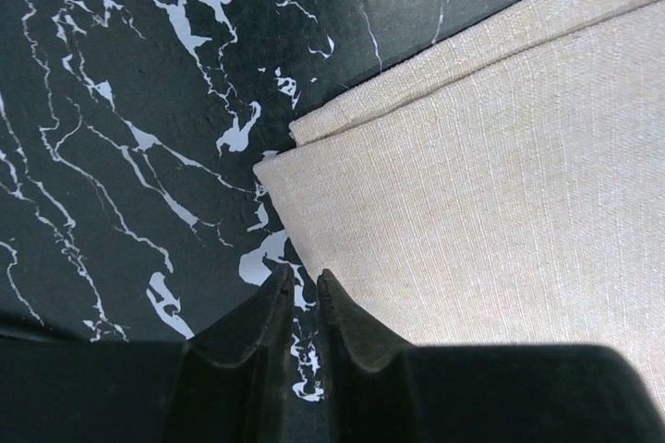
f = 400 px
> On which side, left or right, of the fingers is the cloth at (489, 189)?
Right, judging by the image.
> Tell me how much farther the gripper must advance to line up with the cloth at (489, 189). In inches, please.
1.0 inches or so.
